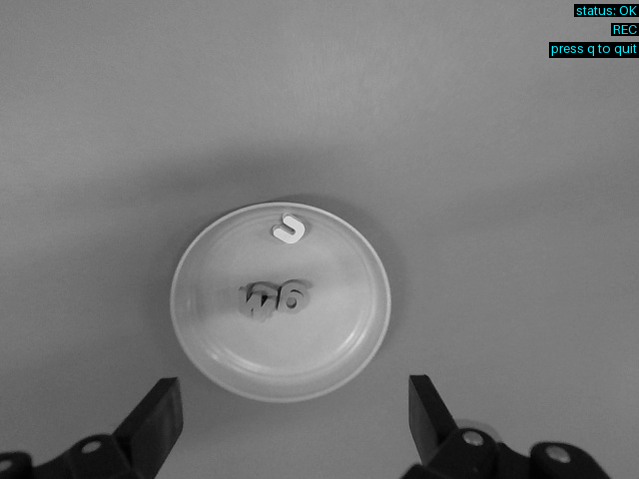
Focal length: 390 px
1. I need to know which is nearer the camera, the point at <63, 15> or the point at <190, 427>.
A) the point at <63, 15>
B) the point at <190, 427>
A)
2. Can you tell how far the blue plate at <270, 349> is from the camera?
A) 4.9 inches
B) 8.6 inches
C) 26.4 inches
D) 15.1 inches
D)
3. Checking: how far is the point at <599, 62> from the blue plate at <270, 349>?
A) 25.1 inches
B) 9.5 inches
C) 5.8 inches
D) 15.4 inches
D)
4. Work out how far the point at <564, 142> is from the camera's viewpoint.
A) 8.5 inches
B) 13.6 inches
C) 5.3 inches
B)
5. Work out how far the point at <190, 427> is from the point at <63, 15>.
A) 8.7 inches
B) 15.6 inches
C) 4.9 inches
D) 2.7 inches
B)
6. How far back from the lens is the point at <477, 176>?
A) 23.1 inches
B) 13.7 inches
B)
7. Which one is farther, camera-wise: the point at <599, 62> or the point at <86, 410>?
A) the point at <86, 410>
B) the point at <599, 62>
A)
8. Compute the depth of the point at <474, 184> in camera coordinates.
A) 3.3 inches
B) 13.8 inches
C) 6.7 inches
B)
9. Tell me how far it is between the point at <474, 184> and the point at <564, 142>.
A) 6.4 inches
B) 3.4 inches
B)
